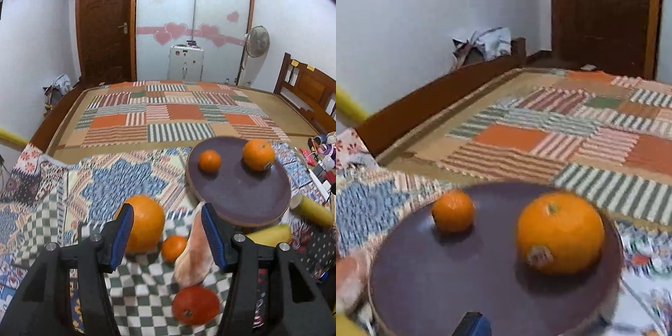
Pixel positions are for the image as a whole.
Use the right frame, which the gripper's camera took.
- depth diff the surface at (391, 90) - the surface at (611, 122): 0.76 metres.
- distance the surface at (411, 0) to the surface at (391, 90): 0.45 metres.
- real distance the surface at (551, 43) to the surface at (604, 4): 0.56 metres.
- the surface at (671, 120) camera distance: 0.93 metres.
- distance camera to the surface at (600, 169): 0.74 metres.
- proximity winner the surface at (604, 4) vs the surface at (411, 0): The surface at (411, 0).
